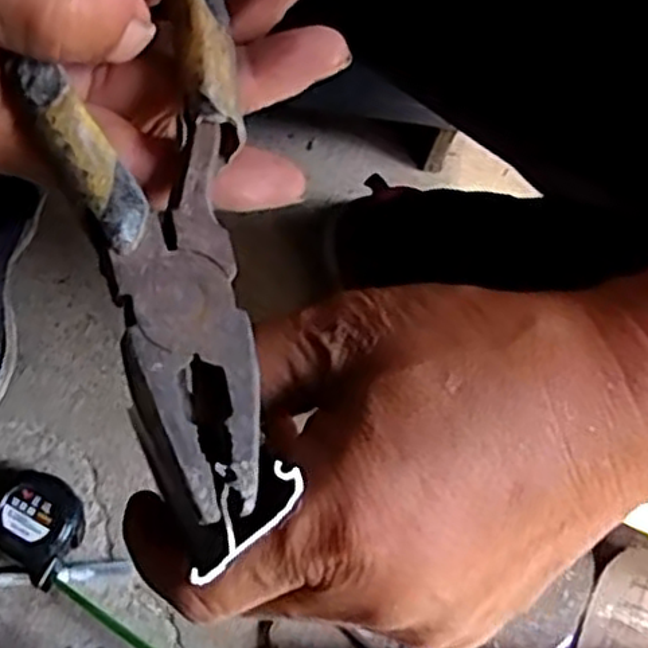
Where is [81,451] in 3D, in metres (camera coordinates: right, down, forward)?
(-0.190, 0.098, 0.643)

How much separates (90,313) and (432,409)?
51.4cm

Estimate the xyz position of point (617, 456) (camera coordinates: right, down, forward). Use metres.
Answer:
(0.070, 0.031, 0.223)

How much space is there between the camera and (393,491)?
20.4 centimetres

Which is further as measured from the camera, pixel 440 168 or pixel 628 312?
pixel 440 168

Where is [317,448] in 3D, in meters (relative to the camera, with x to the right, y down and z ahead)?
(-0.003, 0.030, 0.211)

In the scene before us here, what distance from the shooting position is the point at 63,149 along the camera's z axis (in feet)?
0.642

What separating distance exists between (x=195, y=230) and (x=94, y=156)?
0.030 metres

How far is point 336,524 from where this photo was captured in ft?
0.660

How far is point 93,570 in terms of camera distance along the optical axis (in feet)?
2.017

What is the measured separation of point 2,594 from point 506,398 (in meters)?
0.520

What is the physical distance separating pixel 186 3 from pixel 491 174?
0.570 m

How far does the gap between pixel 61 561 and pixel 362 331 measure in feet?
1.516

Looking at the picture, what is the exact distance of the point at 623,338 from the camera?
0.729 ft

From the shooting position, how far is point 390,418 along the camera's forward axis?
21.0 centimetres

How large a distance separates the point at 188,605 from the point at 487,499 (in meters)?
0.077

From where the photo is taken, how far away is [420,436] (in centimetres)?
20.8

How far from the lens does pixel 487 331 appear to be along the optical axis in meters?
0.223

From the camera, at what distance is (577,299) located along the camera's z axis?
23.1 centimetres
